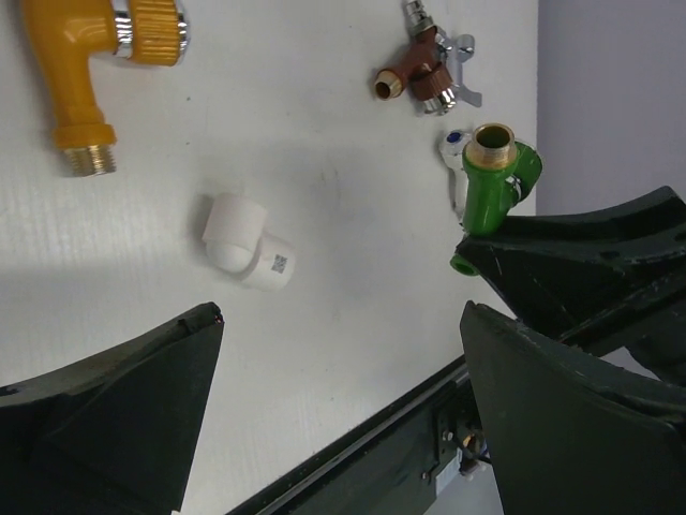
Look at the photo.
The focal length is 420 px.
Query: Which one is physically more compact, the brass-lined inlet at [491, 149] or the white elbow fitting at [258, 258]?
[A] the white elbow fitting [B] the brass-lined inlet
Result: B
Query: To end up at the orange faucet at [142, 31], should the brass-lined inlet be nudged left or right?
[A] left [B] right
Result: A
Query: Using the orange faucet as the origin, is the brass-lined inlet up or down along the image's vertical axis?
[A] up [B] down
Result: B
Query: The white elbow fitting stays where it is. Does the brass-lined inlet need to be moved left or right to reach it?
[A] left [B] right
Result: A
Query: To land on the brass-lined inlet, should the white elbow fitting move up or down on screen?
[A] up [B] down
Result: A
